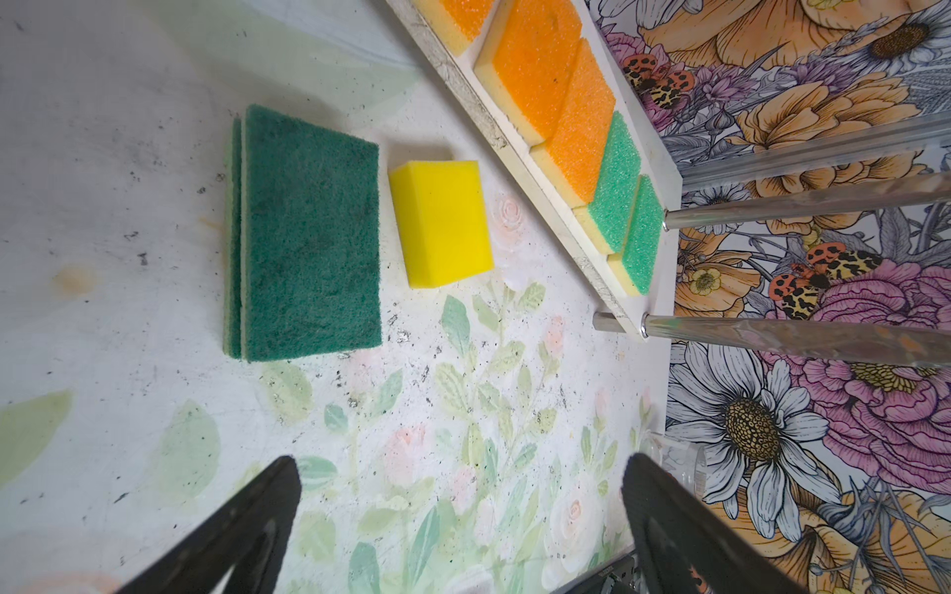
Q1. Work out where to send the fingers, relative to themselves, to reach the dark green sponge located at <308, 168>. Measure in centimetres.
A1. left 7.8 centimeters, then up 6.1 centimeters, then forward 12.1 centimeters

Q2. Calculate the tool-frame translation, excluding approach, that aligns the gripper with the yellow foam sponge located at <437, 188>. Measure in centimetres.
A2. left 1.6 centimeters, then up 3.7 centimeters

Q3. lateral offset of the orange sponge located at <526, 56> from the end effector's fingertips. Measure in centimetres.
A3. right 4.7 centimeters

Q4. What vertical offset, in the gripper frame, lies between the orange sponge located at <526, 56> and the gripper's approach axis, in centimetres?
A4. up 11.7 centimeters

